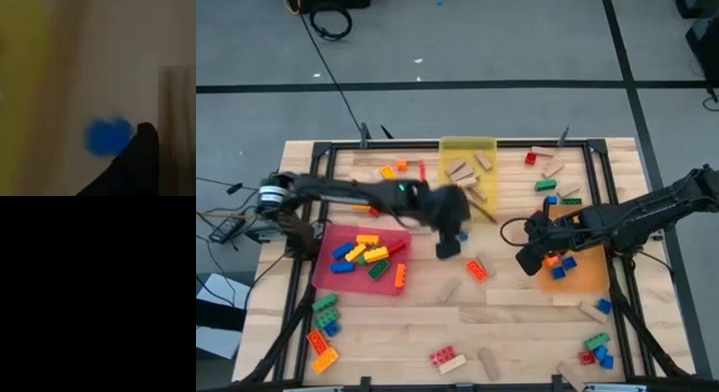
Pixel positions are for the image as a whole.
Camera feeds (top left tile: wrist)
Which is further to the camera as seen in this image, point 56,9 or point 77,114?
point 56,9

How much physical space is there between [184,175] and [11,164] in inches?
7.80

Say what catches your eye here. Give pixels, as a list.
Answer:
- tan wooden block (181, 118)

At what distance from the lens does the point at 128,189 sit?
62 millimetres

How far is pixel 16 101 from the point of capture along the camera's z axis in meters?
0.267

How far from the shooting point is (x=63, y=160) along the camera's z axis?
0.830 ft

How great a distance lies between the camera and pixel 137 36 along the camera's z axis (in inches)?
10.50

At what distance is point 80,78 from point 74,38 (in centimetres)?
3.7

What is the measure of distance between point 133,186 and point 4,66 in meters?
0.232

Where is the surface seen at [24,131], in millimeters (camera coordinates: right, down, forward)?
(-59, 27, 261)

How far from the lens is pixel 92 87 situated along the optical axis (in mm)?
262

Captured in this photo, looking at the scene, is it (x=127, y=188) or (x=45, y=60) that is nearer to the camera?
(x=127, y=188)

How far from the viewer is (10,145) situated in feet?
0.853

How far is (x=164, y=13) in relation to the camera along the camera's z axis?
0.268 metres

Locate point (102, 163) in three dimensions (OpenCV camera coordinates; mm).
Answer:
(4, 53, 248)

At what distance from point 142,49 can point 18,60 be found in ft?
0.350

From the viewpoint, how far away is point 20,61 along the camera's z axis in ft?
0.897

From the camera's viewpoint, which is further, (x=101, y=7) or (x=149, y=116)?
(x=101, y=7)
